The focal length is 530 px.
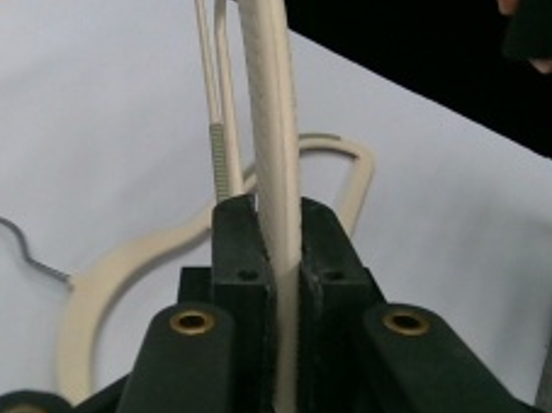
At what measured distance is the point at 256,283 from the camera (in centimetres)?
7.9

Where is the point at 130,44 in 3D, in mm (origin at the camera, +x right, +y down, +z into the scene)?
(-124, -137, 437)

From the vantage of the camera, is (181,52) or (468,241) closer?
(468,241)

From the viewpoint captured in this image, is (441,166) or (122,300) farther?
(441,166)

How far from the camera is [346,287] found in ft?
0.266

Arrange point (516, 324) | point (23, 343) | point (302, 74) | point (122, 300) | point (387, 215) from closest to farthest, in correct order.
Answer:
point (23, 343) < point (122, 300) < point (516, 324) < point (387, 215) < point (302, 74)

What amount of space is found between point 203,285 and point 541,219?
389 millimetres

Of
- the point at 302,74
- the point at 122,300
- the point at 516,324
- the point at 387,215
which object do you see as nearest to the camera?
the point at 122,300

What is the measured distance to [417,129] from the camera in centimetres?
45.8

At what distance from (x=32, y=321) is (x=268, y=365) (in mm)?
209

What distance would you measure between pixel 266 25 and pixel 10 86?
1.123 ft

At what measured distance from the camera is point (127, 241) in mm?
299

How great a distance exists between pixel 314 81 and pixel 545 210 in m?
0.210

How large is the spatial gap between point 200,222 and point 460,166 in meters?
0.230

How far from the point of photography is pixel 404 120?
0.465m

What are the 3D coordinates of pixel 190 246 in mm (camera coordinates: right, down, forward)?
(-51, 24, 312)

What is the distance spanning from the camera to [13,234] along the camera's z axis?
11.16 inches

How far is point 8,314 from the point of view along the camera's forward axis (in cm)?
25.2

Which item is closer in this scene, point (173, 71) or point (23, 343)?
point (23, 343)

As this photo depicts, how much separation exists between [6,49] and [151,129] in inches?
5.50

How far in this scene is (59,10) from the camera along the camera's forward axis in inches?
17.49

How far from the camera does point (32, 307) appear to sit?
258 millimetres

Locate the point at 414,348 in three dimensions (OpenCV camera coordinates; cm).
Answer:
(1.7, 1.8, 7.0)
